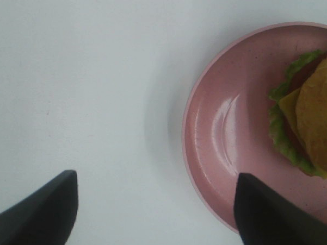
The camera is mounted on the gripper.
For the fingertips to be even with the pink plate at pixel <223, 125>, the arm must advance 14.1 cm.
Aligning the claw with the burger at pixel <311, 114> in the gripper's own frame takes 10.8 cm to the right and 0.8 cm up.
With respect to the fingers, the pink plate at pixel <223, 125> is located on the right.
